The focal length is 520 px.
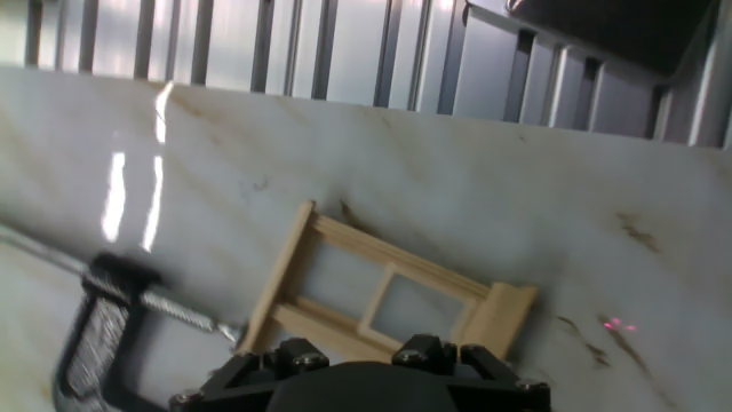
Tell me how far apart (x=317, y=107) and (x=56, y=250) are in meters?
0.208

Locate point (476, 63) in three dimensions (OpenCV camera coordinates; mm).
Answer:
(62, -80, 302)

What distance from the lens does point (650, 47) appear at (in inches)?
11.17

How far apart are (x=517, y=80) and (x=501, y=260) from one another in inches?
4.15

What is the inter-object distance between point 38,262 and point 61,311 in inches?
1.53

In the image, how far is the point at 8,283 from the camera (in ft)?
1.193

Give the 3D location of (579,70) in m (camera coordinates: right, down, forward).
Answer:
(0.119, -0.074, 0.293)

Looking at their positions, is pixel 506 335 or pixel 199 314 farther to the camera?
pixel 199 314

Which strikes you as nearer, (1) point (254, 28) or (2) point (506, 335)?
(2) point (506, 335)

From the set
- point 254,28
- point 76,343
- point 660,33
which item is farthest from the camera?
point 76,343

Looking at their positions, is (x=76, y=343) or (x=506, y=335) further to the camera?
(x=76, y=343)

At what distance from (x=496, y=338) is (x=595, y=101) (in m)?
0.146

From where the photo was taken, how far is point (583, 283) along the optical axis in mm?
302

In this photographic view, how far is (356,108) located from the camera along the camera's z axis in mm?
315

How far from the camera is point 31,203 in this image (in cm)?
35.7

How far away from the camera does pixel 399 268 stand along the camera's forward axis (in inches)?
12.24

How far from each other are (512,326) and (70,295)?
293 millimetres

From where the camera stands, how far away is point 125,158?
34.3 centimetres

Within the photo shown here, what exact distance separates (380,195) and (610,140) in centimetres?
13.5

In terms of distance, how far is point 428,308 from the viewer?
0.316 meters

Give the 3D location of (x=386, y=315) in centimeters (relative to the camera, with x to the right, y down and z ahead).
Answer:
(1.0, 7.0, 31.9)

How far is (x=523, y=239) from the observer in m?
0.305

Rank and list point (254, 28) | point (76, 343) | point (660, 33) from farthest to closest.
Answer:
point (76, 343), point (254, 28), point (660, 33)
